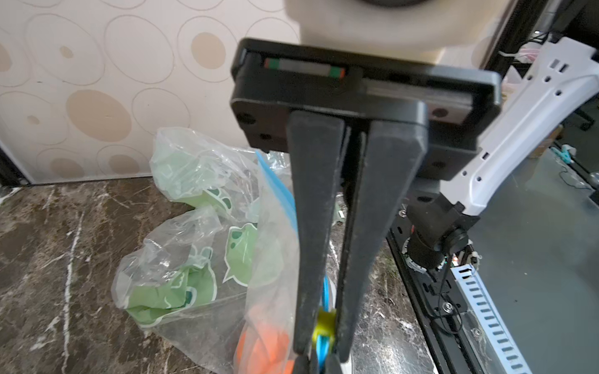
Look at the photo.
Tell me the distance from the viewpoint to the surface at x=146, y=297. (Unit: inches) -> 14.6
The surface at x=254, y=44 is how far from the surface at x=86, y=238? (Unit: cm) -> 53.7
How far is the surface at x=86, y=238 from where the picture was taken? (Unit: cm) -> 50.0
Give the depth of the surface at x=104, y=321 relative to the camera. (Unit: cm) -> 40.7
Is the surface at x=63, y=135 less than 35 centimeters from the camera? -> no
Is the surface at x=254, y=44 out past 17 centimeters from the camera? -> no
